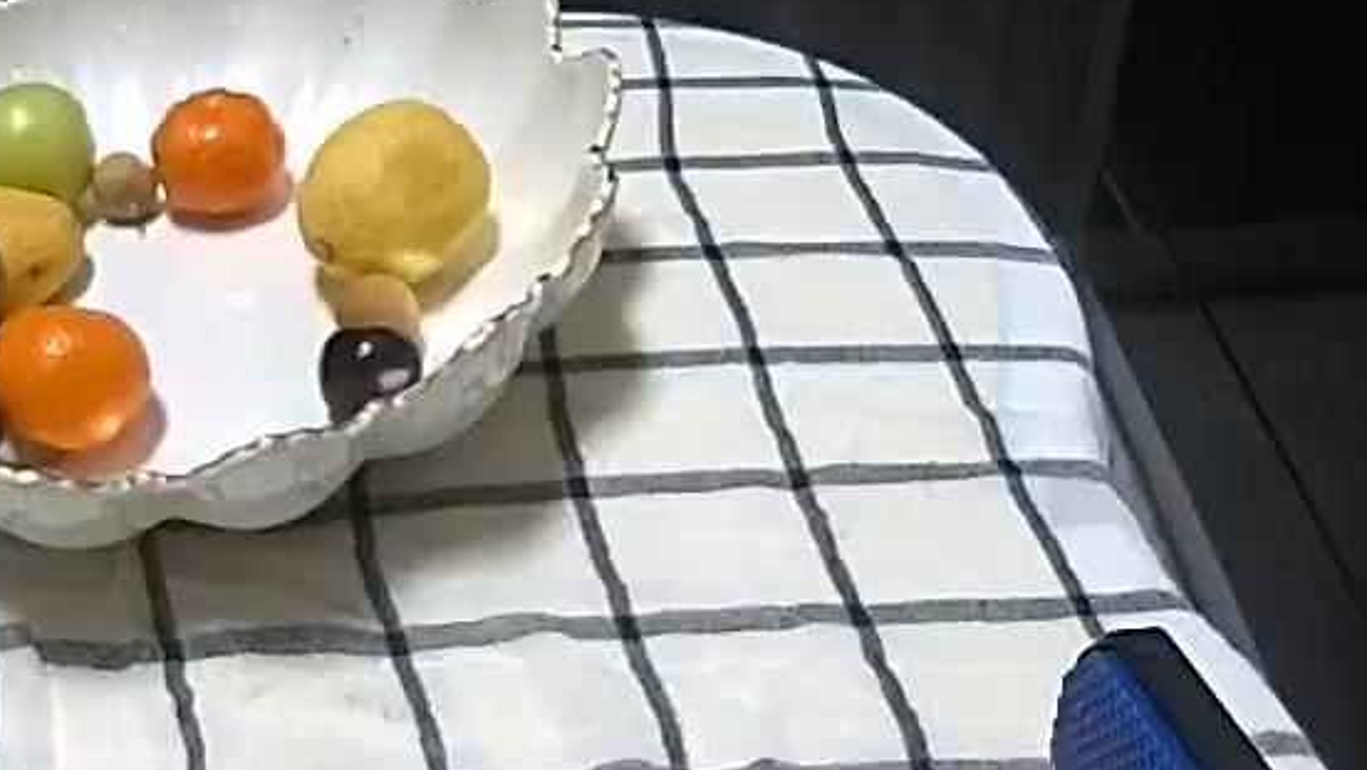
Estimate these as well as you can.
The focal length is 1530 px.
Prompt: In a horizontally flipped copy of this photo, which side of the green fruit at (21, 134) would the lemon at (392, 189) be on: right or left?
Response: left

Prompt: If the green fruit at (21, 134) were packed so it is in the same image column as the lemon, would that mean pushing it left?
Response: no

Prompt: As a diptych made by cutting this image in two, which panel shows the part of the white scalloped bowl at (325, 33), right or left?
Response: left

